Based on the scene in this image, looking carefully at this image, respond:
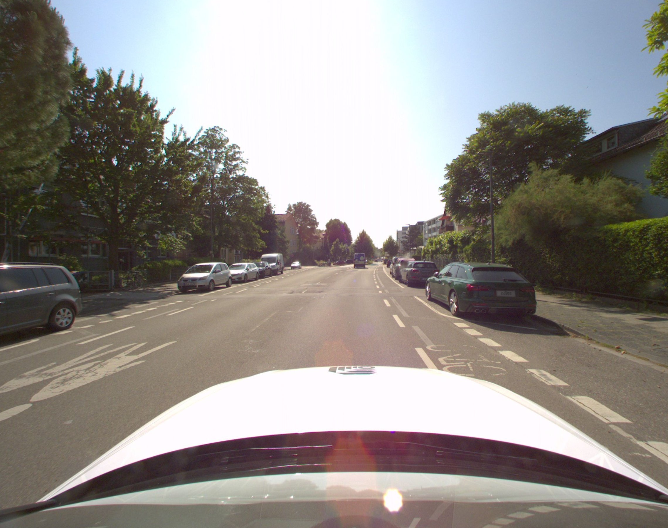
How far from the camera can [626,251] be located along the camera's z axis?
7.47 meters

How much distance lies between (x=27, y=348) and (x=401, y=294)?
10.5 meters

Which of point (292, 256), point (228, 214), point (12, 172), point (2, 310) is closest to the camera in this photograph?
point (2, 310)

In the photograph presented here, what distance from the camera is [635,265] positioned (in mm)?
7248

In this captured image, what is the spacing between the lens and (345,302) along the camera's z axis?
984cm

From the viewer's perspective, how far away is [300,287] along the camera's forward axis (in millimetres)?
15517

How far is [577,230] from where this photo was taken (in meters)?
9.23

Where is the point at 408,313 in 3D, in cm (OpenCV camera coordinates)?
(202, 132, 761)

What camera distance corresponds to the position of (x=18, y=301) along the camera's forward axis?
250 inches

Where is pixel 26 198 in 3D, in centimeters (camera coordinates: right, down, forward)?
(-1415, -301, 1383)

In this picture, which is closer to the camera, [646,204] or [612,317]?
[612,317]

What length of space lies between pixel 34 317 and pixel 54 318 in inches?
16.9

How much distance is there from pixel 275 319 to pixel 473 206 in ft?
55.6

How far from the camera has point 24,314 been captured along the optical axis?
6.42m

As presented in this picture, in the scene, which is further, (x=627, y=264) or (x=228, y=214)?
(x=228, y=214)

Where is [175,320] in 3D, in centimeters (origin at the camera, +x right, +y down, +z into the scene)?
(-410, 144, 764)

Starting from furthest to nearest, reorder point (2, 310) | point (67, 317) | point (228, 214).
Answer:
point (228, 214) → point (67, 317) → point (2, 310)

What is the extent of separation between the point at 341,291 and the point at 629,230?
32.2 feet

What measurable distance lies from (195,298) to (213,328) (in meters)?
6.61

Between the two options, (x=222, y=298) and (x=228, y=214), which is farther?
(x=228, y=214)

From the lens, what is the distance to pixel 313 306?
30.2ft

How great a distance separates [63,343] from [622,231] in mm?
13653

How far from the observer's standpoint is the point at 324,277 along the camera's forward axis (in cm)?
2324
